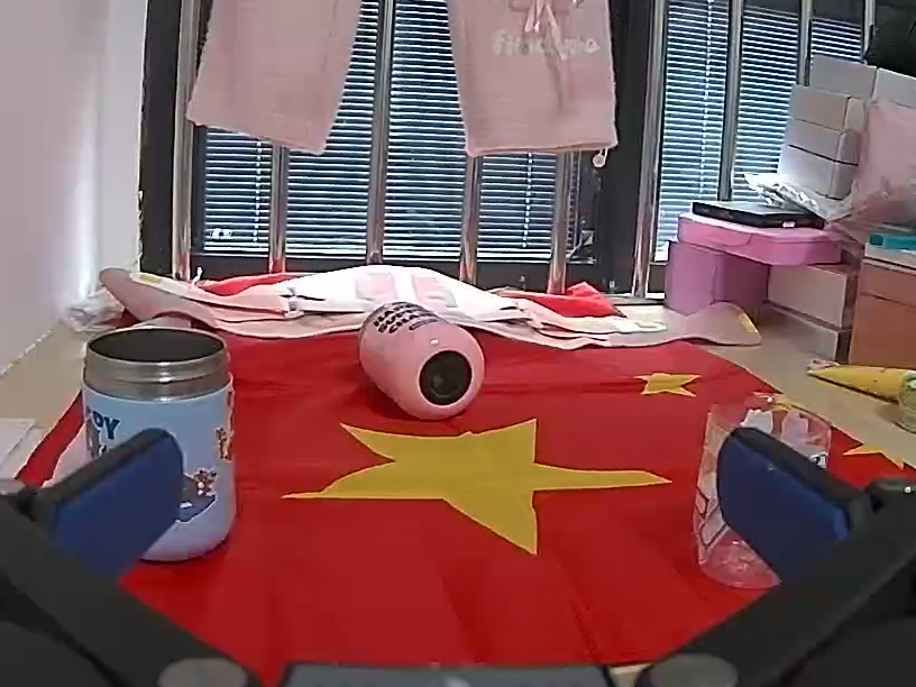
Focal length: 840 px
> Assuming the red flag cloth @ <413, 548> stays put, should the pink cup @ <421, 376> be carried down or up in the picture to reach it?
down
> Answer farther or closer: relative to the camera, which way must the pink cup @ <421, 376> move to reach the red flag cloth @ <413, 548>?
closer
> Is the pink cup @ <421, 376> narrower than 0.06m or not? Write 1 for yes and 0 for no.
0
